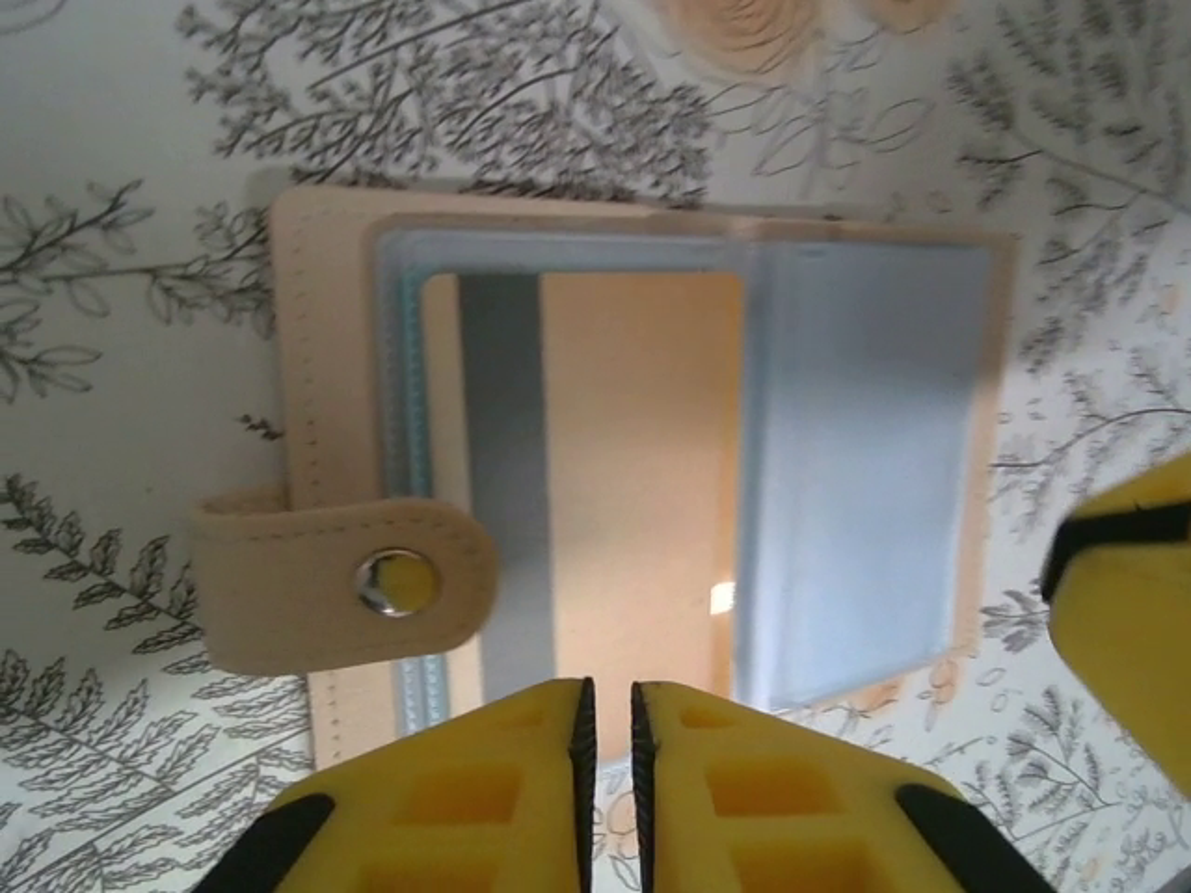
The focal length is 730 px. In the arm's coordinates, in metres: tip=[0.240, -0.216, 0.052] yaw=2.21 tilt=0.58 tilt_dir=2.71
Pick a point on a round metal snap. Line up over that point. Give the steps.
Round metal snap: pixel (399, 577)
Where the gripper would land: (514, 620)
Offset right in the image ≈ -0.023 m
Offset up in the image ≈ 0.018 m
Image right, in the arm's axes = (cos(yaw), sin(yaw)) = (cos(2.21), sin(2.21)) = (-0.597, 0.803)
Image up, in the arm's axes = (-sin(yaw), cos(yaw)) = (-0.803, -0.597)
Move = offset right * image right + offset up * image up = -0.023 * (-0.597, 0.803) + 0.018 * (-0.803, -0.597) = (-0.001, -0.029) m
Target = tip + move = (0.240, -0.216) + (-0.001, -0.029) = (0.239, -0.245) m
Length of the move = sqrt((-0.001)^2 + (-0.029)^2) = 0.029 m
Lined up to begin with (within 0.02 m)? 0.029 >= 0.02, so no
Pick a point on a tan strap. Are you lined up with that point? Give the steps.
Tan strap: pixel (283, 609)
Where the gripper would land: (514, 620)
Offset right in the image ≈ -0.036 m
Offset up in the image ≈ 0.015 m
Image right, in the arm's axes = (cos(yaw), sin(yaw)) = (cos(2.21), sin(2.21)) = (-0.597, 0.803)
Image up, in the arm's axes = (-sin(yaw), cos(yaw)) = (-0.803, -0.597)
Move = offset right * image right + offset up * image up = -0.036 * (-0.597, 0.803) + 0.015 * (-0.803, -0.597) = (0.009, -0.038) m
Target = tip + move = (0.240, -0.216) + (0.009, -0.038) = (0.249, -0.254) m
Length of the move = sqrt(0.009^2 + (-0.038)^2) = 0.039 m
Lined up (within 0.02 m)? 0.039 >= 0.02, so no
